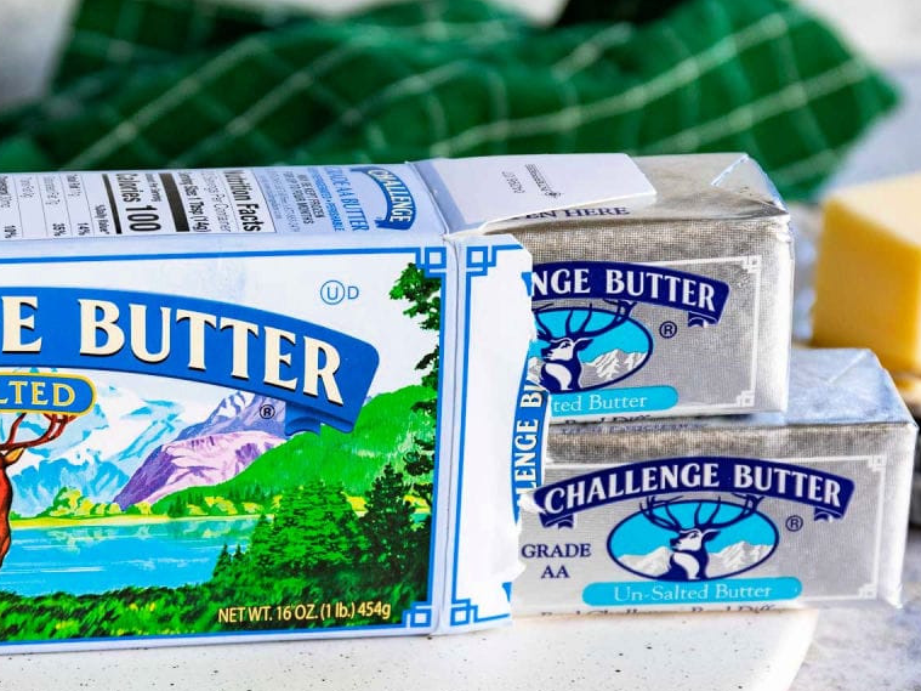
Range to the foil butter wrapper @ x=728, y=502? Answer in a sentence.
Answer: The camera depth at the foil butter wrapper @ x=728, y=502 is 51.4 cm.
Straight-line distance, the foil butter wrapper @ x=728, y=502 to the point at x=720, y=256? Answer in a sentence.
Answer: The direct distance between the foil butter wrapper @ x=728, y=502 and the point at x=720, y=256 works out to 5.1 cm.
Where along the depth axis is the point at x=701, y=508, counting from the camera? Answer in a sentence.
Answer: Relative to the camera, the point at x=701, y=508 sits at a depth of 51.4 cm.
How far are the point at x=716, y=175 and the point at x=357, y=402 from each other? Answer in a sentence.
Answer: The distance from the point at x=716, y=175 to the point at x=357, y=402 is 8.5 cm.
Is the separation between the point at x=716, y=175 and the camera under 20 cm? Reply YES or NO.
Answer: NO
Guess how far the point at x=720, y=256 is from the lens. Answer in a sentence.
Answer: The distance from the camera to the point at x=720, y=256 is 49.5 cm.
how far away is the point at x=357, y=402 from the camera in this shot
Answer in a sentence.
Answer: Seen from the camera, the point at x=357, y=402 lies at a depth of 49.5 cm.
